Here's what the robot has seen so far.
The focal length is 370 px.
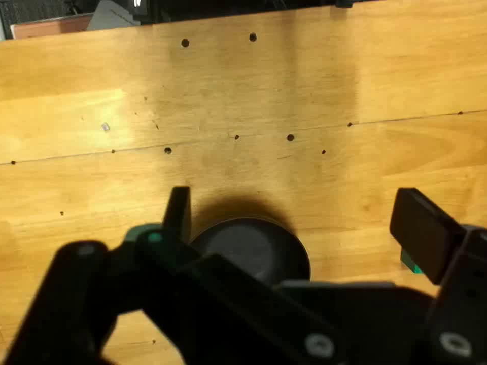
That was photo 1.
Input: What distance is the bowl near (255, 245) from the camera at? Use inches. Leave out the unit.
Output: 21
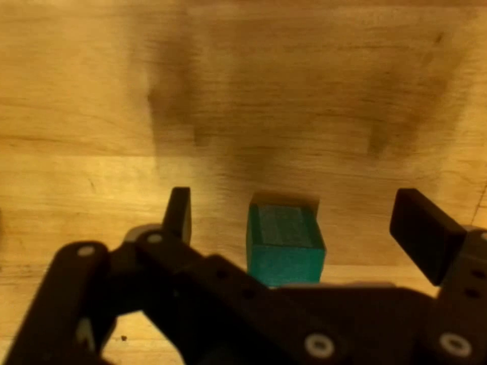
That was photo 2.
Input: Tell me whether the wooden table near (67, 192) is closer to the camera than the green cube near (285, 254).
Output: No
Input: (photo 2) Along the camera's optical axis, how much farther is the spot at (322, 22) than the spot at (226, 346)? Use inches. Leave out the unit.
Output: 4
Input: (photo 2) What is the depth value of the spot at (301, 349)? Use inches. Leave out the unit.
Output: 3
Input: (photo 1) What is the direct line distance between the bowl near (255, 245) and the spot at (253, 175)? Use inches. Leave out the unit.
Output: 4
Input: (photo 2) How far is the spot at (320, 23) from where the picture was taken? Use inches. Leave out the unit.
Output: 7
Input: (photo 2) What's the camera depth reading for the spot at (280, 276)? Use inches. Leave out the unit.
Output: 7
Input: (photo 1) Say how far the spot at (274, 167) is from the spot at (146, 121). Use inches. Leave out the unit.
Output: 7
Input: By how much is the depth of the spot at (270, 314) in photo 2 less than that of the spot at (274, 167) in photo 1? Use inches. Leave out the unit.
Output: 17
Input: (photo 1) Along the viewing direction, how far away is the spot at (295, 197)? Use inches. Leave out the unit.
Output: 20
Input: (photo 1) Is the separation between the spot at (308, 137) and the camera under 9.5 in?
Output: No
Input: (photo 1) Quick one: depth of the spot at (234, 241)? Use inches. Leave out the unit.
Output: 21
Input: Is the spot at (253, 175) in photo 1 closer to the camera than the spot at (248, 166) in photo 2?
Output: No
